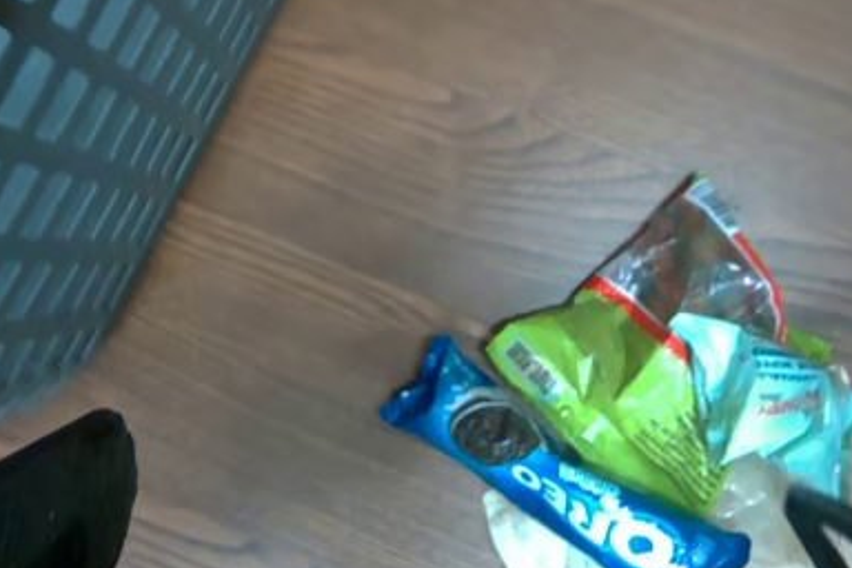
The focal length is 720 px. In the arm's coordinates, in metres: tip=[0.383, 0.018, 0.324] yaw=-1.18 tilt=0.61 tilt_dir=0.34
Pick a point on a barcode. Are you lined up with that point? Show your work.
Barcode: at (538, 373)
Spot straight below the gripper: (465, 342)
Error right in the image ≈ 0.039 m
Error up in the image ≈ -0.015 m
Image right, in the arm's axes = (cos(yaw), sin(yaw)) = (cos(-1.18), sin(-1.18)) = (0.381, -0.925)
Image up, in the arm's axes = (-sin(yaw), cos(yaw)) = (0.925, 0.381)
Move = error right · image right + error up · image up = 0.039 · (0.381, -0.925) + (-0.015) · (0.925, 0.381) = (0.001, -0.042) m
Target = tip + move = (0.383, 0.018) + (0.001, -0.042) = (0.384, -0.024) m
Length of the move = √(0.001² + (-0.042)²) = 0.042 m
Lined up (within 0.02 m)? 0.042 ≥ 0.02, so no
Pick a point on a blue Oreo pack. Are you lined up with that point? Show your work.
Blue Oreo pack: at (666, 553)
Spot straight below the gripper: (465, 342)
Error right in the image ≈ 0.097 m
Error up in the image ≈ -0.096 m
Image right, in the arm's axes = (cos(yaw), sin(yaw)) = (cos(-1.18), sin(-1.18)) = (0.381, -0.925)
Image up, in the arm's axes = (-sin(yaw), cos(yaw)) = (0.925, 0.381)
Move = error right · image right + error up · image up = 0.097 · (0.381, -0.925) + (-0.096) · (0.925, 0.381) = (-0.052, -0.126) m
Target = tip + move = (0.383, 0.018) + (-0.052, -0.126) = (0.331, -0.108) m
Length of the move = √((-0.052)² + (-0.126)²) = 0.136 m
Lined up (within 0.02 m)? 0.136 ≥ 0.02, so no
